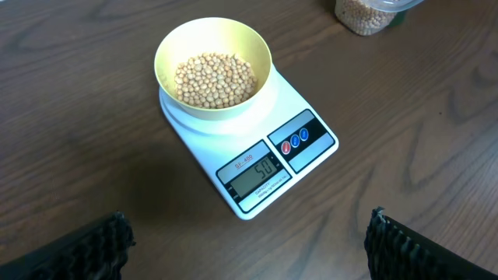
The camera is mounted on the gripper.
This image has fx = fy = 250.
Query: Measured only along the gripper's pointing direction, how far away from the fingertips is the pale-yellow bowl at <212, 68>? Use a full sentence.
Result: The gripper's remaining advance to be level with the pale-yellow bowl at <212, 68> is 9.0 inches.
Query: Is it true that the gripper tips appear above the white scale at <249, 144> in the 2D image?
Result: No.
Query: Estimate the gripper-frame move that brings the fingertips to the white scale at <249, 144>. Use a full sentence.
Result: Measured from the fingertips in the gripper's frame, the white scale at <249, 144> lies 0.1 inches to the left, 2.3 inches down and 7.3 inches forward.
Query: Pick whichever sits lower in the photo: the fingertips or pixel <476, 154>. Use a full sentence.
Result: In the photo, the fingertips appear lower than pixel <476, 154>.
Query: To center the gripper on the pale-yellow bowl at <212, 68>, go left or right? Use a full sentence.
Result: With respect to the fingers, the pale-yellow bowl at <212, 68> is located on the left.
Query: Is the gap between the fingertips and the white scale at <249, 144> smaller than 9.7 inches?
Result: yes
